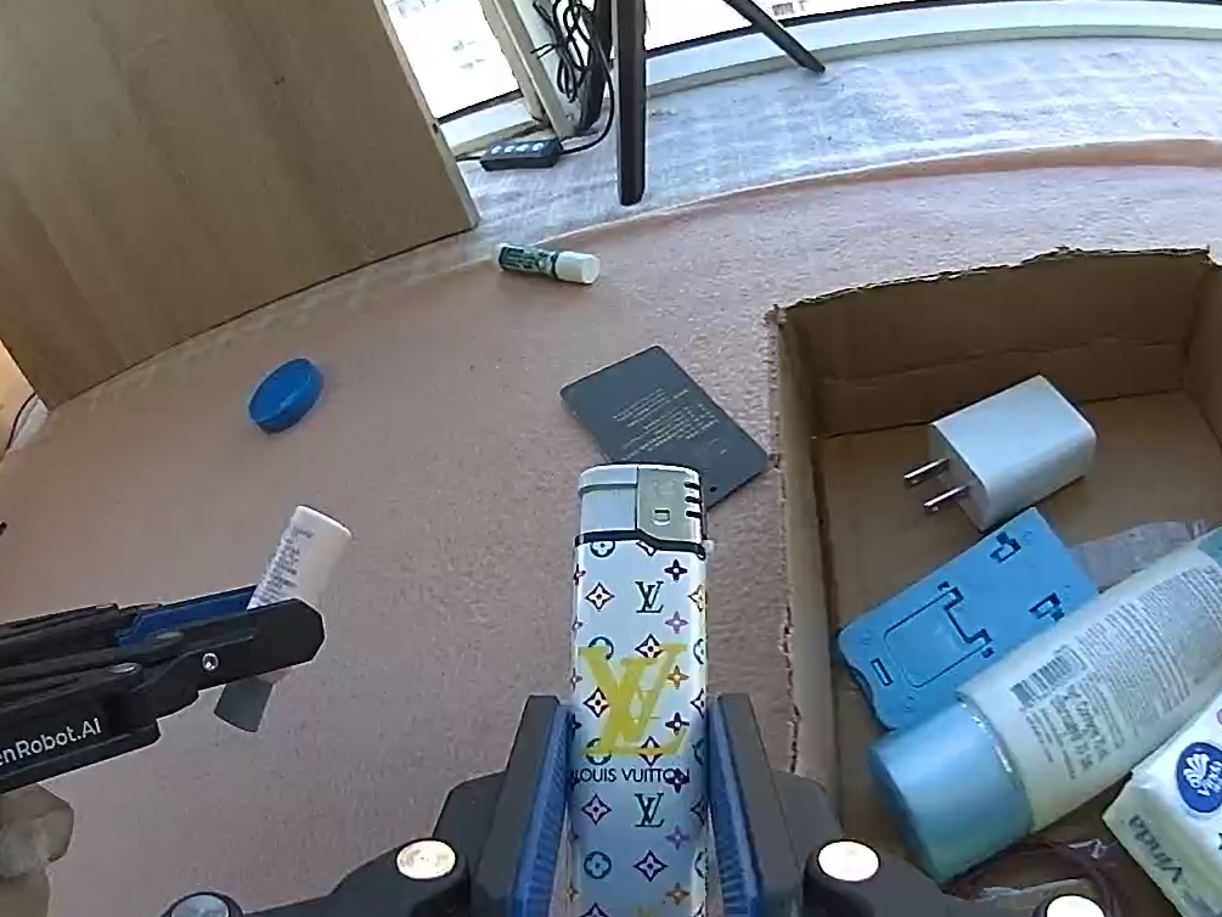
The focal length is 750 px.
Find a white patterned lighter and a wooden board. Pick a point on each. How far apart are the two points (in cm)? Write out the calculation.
White patterned lighter: at (641, 653), depth ≈ 12.0 cm
Wooden board: at (169, 83), depth ≈ 38.4 cm
Difference across the image ≈ 46.6 cm
Depth difference = 38.4 − 12.0 = 26.4 cm
Total distance = √(difference across the image² + depth difference²) = √(46.6² + 26.4²) = 53.6 cm
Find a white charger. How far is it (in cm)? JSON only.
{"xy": [1009, 445], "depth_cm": 21.3}
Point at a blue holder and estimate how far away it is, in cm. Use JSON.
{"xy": [973, 630], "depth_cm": 20.3}
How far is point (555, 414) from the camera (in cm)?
33.2
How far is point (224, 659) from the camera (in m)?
0.179
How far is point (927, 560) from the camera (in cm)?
23.0
